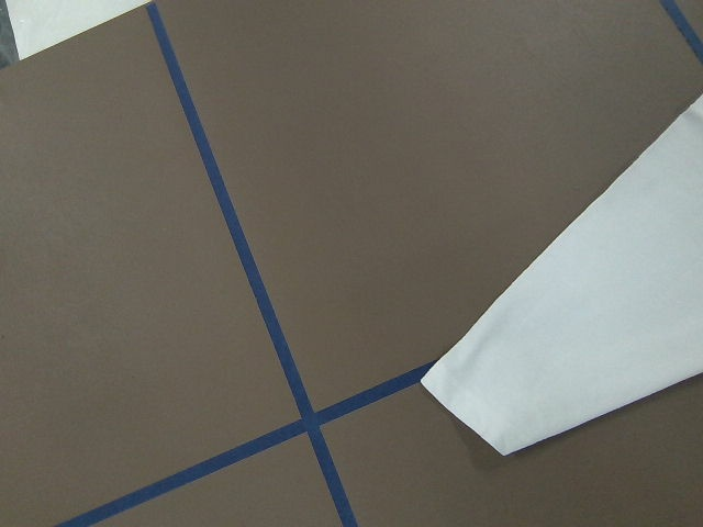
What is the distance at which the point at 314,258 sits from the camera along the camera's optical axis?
1.324ft

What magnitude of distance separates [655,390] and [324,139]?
31.1cm

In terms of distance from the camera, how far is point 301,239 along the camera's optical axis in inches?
16.05

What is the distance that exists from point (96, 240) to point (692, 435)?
0.47 meters

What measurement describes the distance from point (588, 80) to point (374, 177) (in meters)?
0.19

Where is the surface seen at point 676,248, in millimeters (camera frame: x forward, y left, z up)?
(378, -240, 13)

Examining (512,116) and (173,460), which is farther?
(512,116)

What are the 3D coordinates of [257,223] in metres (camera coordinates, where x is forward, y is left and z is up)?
(0.414, 0.076, 0.035)

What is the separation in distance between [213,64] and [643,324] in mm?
405

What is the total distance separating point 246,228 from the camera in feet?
1.36

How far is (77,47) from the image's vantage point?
1.521 feet

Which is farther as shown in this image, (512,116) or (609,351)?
(512,116)

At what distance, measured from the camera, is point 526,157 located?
40.4 cm

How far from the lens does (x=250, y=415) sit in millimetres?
383

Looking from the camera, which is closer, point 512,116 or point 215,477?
point 215,477

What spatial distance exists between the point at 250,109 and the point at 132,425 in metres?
0.27

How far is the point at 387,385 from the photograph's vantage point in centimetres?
37.9

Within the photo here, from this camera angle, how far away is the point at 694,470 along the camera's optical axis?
34.8 cm

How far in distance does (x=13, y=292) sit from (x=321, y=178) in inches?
10.67

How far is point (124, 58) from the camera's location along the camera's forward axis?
0.46 meters

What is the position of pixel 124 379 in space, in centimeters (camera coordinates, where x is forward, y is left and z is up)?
(39.7, 17.7, -8.8)
